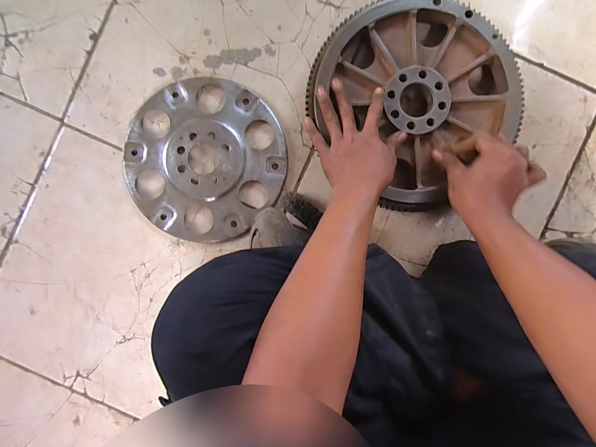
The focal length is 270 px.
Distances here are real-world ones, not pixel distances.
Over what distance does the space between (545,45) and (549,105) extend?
0.324 ft

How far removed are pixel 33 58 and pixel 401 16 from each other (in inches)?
23.10

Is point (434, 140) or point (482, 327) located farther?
point (434, 140)

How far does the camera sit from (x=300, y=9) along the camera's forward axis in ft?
1.455

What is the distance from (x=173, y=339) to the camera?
0.246 m

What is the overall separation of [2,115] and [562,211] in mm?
930

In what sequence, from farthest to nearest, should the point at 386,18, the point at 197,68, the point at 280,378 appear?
the point at 197,68 > the point at 386,18 > the point at 280,378

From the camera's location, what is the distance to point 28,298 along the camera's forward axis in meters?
0.447

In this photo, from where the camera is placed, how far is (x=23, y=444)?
17.87 inches

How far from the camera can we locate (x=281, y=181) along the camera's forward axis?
17.65 inches

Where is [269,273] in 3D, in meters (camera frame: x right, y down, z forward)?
(-0.030, 0.053, 0.285)

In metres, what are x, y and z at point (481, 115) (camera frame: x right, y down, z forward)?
(0.279, -0.163, 0.414)

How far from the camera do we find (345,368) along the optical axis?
0.221 metres

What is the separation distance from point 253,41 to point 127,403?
63.4cm

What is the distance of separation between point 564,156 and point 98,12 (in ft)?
2.628

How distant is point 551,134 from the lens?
17.68 inches

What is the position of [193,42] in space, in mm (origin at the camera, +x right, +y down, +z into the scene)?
(-170, -296, 446)

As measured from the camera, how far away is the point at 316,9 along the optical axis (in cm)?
44.4

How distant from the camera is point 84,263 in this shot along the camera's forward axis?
45.3cm

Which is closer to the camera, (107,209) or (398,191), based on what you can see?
(398,191)

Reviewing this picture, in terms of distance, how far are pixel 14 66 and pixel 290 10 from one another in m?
0.456

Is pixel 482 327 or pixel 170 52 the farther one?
pixel 170 52

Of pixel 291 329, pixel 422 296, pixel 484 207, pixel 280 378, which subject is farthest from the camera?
pixel 422 296
